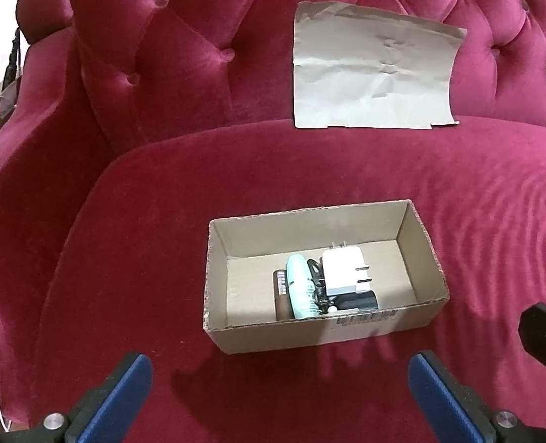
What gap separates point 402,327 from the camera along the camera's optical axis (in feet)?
0.91

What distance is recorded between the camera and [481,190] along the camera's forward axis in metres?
0.39

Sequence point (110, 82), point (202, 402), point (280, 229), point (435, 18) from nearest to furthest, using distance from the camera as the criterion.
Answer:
point (202, 402), point (280, 229), point (435, 18), point (110, 82)

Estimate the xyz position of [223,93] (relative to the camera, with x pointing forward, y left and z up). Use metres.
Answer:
(0.536, 0.090, 0.238)

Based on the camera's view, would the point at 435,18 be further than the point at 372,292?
Yes

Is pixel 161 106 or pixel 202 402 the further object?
pixel 161 106

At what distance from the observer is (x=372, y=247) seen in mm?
350

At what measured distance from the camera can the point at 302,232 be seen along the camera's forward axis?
0.34m

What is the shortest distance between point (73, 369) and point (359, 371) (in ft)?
1.08

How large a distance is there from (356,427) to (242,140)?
451 mm

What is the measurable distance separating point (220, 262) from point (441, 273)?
221 millimetres

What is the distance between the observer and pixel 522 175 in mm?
406

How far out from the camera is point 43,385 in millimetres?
275

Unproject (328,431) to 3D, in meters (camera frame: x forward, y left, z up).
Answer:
(0.232, -0.051, -0.188)

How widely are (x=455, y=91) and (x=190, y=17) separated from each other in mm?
509

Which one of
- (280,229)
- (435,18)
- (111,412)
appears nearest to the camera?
(111,412)

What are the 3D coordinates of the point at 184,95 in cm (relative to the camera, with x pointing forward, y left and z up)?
(53.5, 16.4, 23.9)

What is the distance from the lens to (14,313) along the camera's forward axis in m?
0.30

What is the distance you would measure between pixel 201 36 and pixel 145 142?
0.786ft

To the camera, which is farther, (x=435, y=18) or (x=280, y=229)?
(x=435, y=18)

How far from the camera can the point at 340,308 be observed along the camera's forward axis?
0.905 feet

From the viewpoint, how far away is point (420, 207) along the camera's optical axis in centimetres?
38.3

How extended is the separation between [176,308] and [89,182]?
341mm
